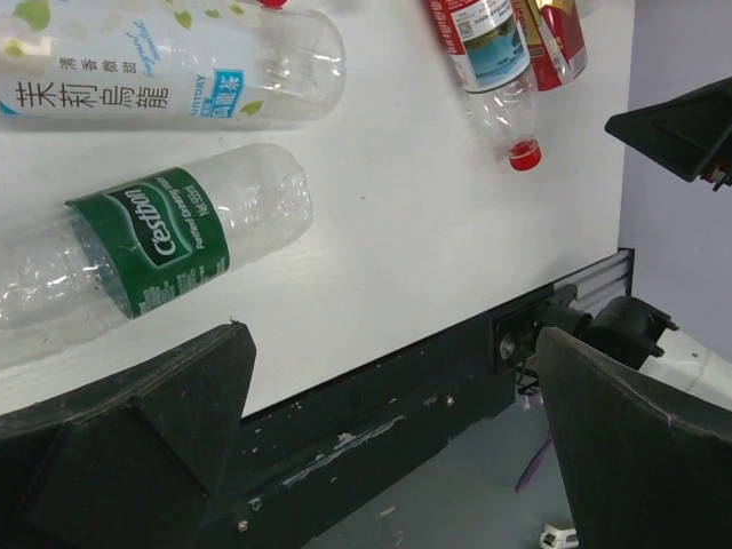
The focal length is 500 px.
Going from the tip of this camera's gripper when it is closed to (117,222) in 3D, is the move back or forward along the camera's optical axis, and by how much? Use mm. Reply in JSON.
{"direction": "forward", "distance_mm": 93}

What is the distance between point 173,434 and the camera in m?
0.105

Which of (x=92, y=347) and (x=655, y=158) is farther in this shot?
(x=655, y=158)

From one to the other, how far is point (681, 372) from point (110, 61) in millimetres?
542

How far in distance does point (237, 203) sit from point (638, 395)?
0.231 meters

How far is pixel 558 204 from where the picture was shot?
2.037 ft

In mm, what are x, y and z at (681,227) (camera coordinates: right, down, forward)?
(502, -76, 747)

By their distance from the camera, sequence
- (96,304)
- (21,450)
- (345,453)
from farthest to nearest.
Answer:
(345,453)
(96,304)
(21,450)

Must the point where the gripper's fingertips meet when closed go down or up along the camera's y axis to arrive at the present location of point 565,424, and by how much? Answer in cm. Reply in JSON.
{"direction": "down", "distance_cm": 1.8}

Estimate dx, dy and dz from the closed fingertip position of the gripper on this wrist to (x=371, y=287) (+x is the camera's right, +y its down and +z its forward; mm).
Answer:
(-3, -7, 282)

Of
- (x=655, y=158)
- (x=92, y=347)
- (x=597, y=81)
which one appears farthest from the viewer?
(x=597, y=81)

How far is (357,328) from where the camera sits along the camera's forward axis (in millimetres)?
428

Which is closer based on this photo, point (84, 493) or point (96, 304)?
point (84, 493)

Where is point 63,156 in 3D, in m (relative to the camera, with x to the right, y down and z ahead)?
(-0.157, -0.062, 0.272)

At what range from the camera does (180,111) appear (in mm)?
261

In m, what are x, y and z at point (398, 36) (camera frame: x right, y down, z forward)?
(0.027, -0.194, 0.404)

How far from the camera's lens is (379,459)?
0.470m

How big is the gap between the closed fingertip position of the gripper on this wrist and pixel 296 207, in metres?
0.169

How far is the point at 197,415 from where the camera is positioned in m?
0.116

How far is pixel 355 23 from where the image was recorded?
37.5cm

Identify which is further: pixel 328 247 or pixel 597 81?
pixel 597 81

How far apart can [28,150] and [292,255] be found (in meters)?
0.167

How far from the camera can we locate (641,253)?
80.6 centimetres

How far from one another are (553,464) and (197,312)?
2.066 ft

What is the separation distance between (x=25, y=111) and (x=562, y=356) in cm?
23.6

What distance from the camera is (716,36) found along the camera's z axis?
2.119 feet

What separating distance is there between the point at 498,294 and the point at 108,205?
42.3 cm
